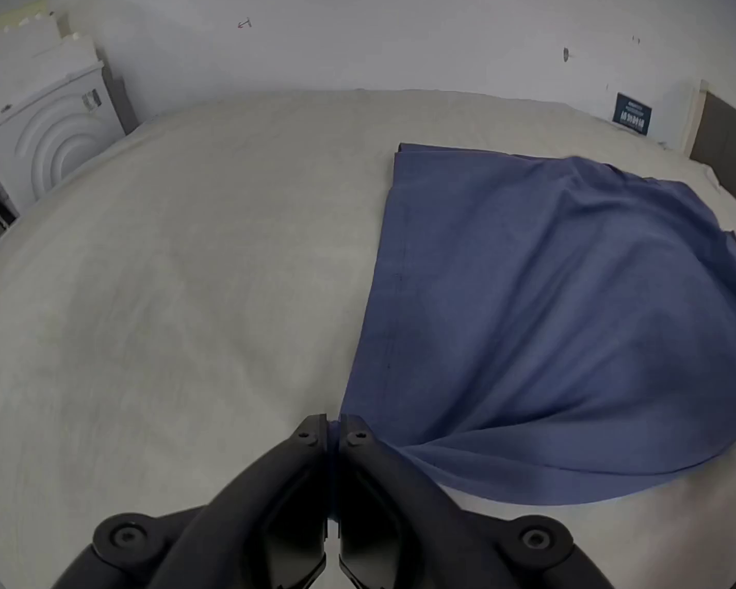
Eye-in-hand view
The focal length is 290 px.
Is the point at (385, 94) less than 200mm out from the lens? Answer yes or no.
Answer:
no
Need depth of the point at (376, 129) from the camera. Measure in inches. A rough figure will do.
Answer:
16
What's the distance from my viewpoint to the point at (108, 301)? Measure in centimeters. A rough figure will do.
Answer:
20
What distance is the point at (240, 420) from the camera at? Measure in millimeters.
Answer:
144
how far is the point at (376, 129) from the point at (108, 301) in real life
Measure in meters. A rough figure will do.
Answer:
0.42
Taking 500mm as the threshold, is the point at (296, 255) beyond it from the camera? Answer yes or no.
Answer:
no
